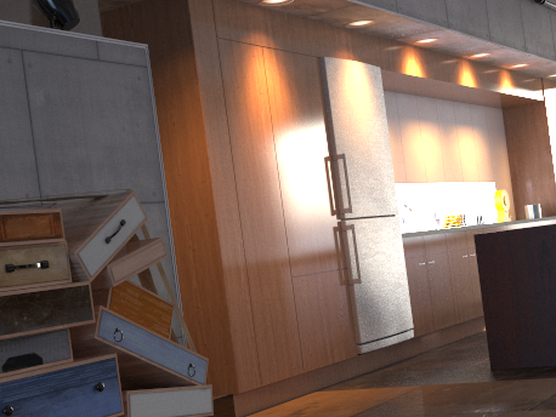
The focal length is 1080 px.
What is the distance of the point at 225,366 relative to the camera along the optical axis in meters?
6.77

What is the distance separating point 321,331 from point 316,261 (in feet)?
1.67

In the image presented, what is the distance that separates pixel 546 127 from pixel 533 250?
5869 mm

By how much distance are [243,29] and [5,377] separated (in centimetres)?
421

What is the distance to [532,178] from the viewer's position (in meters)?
12.9

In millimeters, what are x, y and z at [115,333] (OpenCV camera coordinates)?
(-597, 467, 4027)

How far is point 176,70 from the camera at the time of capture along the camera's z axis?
6.90 m

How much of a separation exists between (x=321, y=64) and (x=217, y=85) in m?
1.42

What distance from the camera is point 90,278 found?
3.89m

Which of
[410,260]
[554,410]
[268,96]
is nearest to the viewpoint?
[554,410]

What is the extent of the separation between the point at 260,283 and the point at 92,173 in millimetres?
2182

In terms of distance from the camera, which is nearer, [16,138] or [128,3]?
[16,138]

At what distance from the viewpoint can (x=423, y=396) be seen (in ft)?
21.6

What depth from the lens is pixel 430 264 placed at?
30.8 feet

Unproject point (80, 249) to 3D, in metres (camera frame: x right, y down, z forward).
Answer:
(-0.69, 0.15, 3.87)

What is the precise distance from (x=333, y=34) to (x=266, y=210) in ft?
6.07

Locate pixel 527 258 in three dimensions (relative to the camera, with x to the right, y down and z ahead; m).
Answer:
(1.71, 0.34, 7.26)

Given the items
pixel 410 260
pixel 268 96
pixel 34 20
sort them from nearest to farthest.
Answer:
pixel 34 20
pixel 268 96
pixel 410 260

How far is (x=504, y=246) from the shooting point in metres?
7.35

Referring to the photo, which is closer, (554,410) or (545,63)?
(554,410)

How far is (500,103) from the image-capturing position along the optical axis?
12.5 metres

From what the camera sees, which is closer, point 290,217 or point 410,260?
point 290,217

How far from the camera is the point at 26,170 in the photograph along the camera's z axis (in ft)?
15.7
